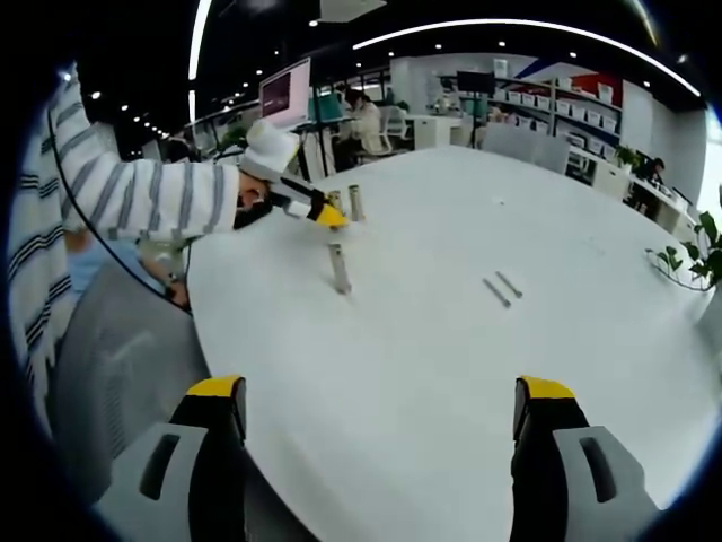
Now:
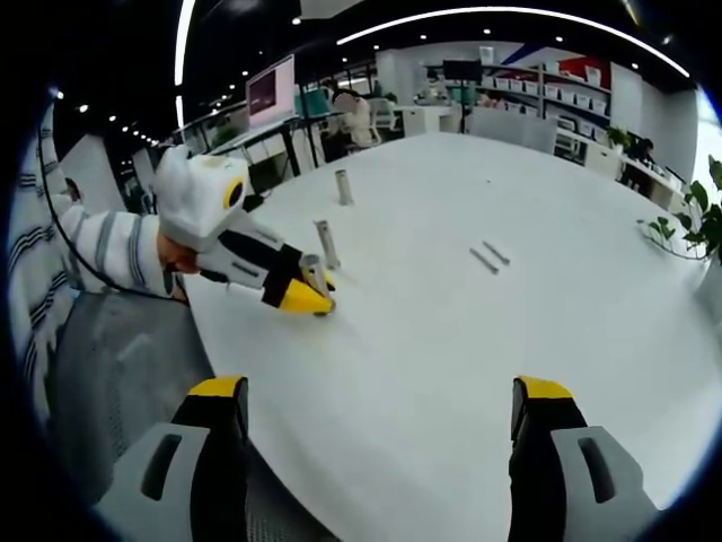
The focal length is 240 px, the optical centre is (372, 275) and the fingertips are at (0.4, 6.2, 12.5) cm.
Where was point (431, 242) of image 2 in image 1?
[444, 268]
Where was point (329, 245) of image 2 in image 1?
[341, 269]
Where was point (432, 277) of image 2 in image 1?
[444, 307]
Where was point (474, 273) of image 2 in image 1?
[486, 304]
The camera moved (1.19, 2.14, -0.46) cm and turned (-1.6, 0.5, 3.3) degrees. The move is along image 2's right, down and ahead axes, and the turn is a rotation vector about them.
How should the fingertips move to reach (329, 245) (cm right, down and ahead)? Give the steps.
In image 1: (341, 269)
Lens distortion: small
With the camera's turn undone = (341, 269) rotated by (1.6, -0.5, -3.3) degrees = (338, 264)
Disparity in y = 264 - 245 = 19 px
Pixels from centre = 264 - 275 = -11 px
Depth = (focal length * move down - pixels from centre * move ahead) / disparity = (240 * 2.14 - (-11) * (-0.46)) / 19 = (513.6 - 5.06) / 19 = 508.54 / 19 = 26.8 cm
Right of the camera = (x - centre x) * depth / focal length = (329 - 372) * 26.8 / 240 = -4.8 cm
Down from the camera = (y - centre y) * depth / focal length = (245 - 275) * 26.8 / 240 = -3.4 cm
From the fingertips = (right, down, depth) - fingertips = (-4.8, -3.4, 26.8) - (0.4, 6.2, 12.5) = (-5.2, -9.6, 14.3) cm
Would closing now pinch that exact spot? no
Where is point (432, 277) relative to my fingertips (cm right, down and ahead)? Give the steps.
In image 1: (444, 307)
Lens distortion: too large to triangulate
Depth ≈ 26.4 cm
Right of the camera = (x - centre x) * depth / focal length = (432 - 372) * 26.4 / 240 = 6.6 cm
Down from the camera = (y - centre y) * depth / focal length = (277 - 275) * 26.4 / 240 = 0.2 cm
From the fingertips = (right, down, depth) - fingertips = (6.6, 0.2, 26.4) - (0.4, 6.2, 12.5) = (6.2, -6.0, 13.9) cm
Would closing now pinch that exact spot? no
